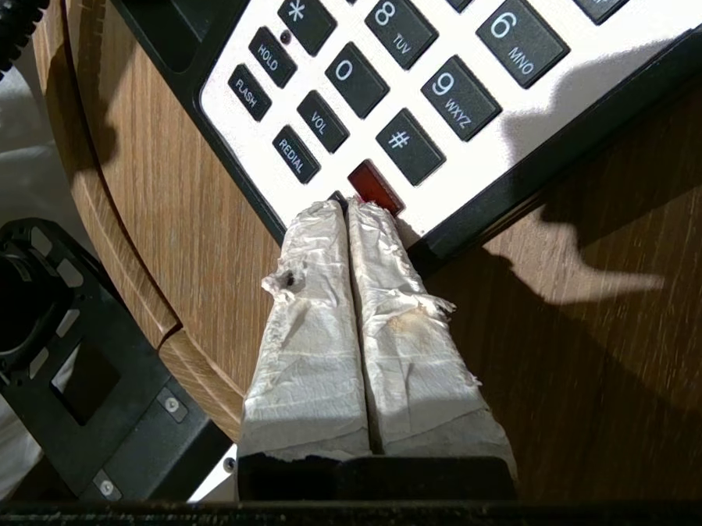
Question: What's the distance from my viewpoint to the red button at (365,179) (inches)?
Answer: 5.4 inches

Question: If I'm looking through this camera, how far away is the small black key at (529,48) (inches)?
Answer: 4.2 inches

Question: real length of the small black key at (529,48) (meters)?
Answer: 0.017 meters

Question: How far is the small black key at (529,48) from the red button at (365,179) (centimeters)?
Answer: 4.9 centimeters

